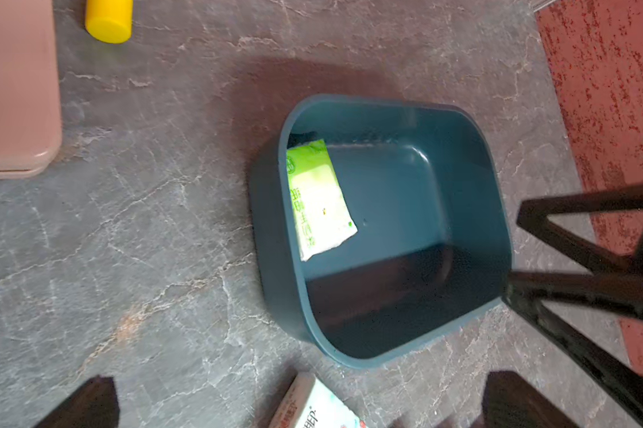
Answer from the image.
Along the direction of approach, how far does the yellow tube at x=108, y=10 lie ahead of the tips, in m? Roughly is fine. About 0.18 meters
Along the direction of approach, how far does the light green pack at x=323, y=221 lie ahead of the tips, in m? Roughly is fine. About 0.17 meters
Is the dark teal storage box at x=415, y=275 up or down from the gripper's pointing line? Down
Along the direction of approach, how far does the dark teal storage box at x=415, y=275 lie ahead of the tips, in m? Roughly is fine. About 0.22 meters
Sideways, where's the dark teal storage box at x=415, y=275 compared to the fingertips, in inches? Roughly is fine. Right: 4 inches
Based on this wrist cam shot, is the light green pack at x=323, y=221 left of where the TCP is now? No
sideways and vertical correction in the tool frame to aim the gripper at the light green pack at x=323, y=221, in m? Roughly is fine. Right: 0.02 meters, then down: 0.06 meters
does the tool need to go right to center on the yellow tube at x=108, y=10 No
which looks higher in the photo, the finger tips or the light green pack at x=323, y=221 The light green pack at x=323, y=221
